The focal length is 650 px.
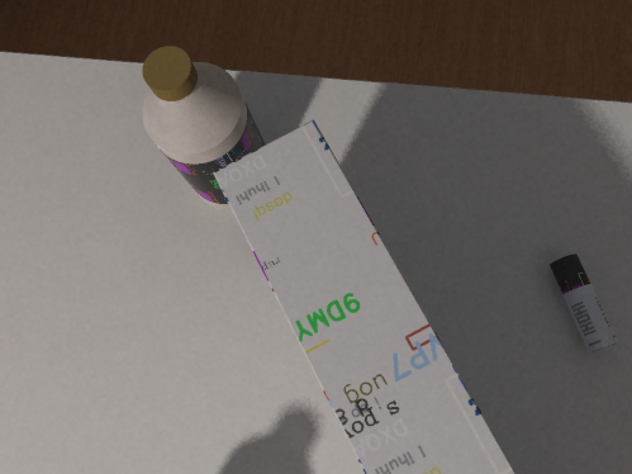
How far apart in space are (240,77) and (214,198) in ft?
0.407

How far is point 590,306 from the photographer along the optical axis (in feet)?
1.492

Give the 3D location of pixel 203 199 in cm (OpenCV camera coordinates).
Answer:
(-9.3, -3.1, 53.8)

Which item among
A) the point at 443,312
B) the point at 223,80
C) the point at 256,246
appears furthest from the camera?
the point at 443,312

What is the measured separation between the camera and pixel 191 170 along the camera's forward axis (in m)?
0.457

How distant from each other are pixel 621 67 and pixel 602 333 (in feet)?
3.201

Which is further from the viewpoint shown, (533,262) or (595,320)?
(533,262)

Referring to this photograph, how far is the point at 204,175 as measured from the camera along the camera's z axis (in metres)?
0.464

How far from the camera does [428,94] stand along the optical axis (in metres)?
0.542

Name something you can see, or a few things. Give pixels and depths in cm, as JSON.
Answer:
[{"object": "bottle", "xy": [196, 119], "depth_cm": 41.6}, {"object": "battery", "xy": [583, 303], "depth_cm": 45.6}]

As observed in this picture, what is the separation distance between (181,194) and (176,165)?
0.282 ft

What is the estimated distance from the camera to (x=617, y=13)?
1.286 m

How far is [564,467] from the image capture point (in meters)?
0.445

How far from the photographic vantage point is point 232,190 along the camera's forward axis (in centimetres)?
31.9

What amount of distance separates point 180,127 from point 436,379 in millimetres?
236

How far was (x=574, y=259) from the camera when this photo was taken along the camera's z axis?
1.532 ft

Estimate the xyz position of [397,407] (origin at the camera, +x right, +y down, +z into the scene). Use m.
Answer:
(0.035, 0.074, 0.279)
